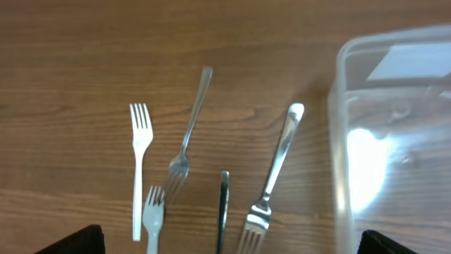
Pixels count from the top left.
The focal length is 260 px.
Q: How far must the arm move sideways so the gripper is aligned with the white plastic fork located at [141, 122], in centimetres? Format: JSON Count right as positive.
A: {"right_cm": -12.0}
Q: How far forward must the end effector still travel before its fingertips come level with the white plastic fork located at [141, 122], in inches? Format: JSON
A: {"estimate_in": 9.8}
